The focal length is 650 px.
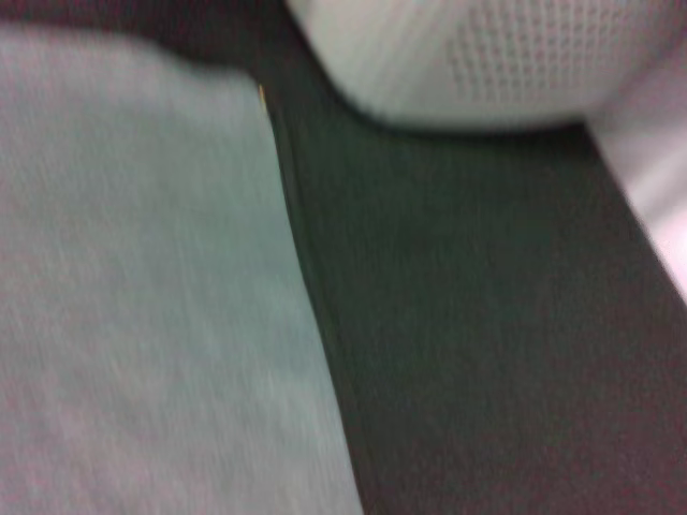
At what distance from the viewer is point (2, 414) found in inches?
9.80

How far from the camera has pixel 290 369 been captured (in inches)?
12.44

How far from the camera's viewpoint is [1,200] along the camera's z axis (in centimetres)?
29.9

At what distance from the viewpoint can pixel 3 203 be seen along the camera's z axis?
0.298 meters

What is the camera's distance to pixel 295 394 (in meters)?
0.310

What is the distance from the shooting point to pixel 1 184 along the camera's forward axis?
0.995ft

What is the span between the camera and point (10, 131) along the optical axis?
322 millimetres

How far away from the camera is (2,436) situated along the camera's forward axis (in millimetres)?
245
